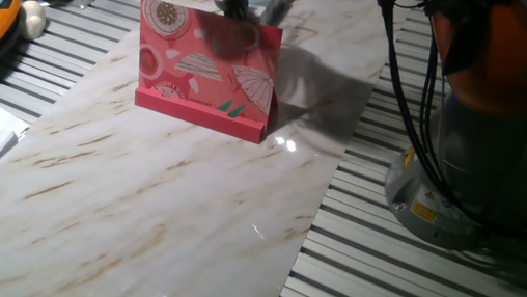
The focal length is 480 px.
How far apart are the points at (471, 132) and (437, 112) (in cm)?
5.8
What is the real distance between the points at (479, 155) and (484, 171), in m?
0.025
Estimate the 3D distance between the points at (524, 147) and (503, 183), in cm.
5.7
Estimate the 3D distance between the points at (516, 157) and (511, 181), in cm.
4.0
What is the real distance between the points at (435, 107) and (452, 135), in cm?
5.6
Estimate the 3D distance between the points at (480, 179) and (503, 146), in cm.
5.4
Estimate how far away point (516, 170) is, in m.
0.660
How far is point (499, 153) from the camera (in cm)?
65.2
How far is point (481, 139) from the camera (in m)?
0.659
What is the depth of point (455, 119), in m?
0.681
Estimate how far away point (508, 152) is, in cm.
65.1
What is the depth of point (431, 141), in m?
0.701
